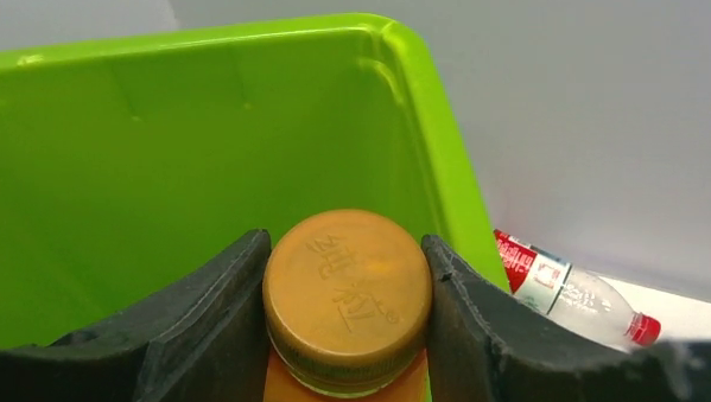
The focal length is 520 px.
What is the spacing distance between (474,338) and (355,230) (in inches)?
1.94

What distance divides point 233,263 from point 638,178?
1.555 feet

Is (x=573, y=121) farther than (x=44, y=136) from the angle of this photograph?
Yes

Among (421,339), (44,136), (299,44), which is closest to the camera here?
(421,339)

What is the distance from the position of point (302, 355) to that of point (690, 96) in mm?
417

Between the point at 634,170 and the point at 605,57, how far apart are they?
134mm

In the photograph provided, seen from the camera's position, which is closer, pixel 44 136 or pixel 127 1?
pixel 44 136

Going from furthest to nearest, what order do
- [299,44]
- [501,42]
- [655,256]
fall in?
[655,256], [501,42], [299,44]

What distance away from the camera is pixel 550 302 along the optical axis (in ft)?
1.77

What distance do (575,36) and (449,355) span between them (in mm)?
368

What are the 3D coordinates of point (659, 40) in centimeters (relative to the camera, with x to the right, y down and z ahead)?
(22.5, -11.8, 36.9)

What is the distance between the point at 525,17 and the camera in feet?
1.28

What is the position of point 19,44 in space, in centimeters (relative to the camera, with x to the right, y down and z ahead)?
(-23.4, -10.9, 35.6)

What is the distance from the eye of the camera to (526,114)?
1.530ft

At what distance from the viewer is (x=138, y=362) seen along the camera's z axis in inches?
2.44

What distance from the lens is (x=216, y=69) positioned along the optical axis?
30.8cm

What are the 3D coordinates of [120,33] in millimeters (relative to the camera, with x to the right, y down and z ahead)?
(-203, -145, 440)

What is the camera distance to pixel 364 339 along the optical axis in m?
0.10

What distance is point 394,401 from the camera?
124 mm

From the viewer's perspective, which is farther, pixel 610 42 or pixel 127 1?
pixel 127 1

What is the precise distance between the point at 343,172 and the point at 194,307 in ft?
0.94

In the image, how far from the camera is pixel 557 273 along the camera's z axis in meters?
0.54

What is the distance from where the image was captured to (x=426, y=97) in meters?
0.26
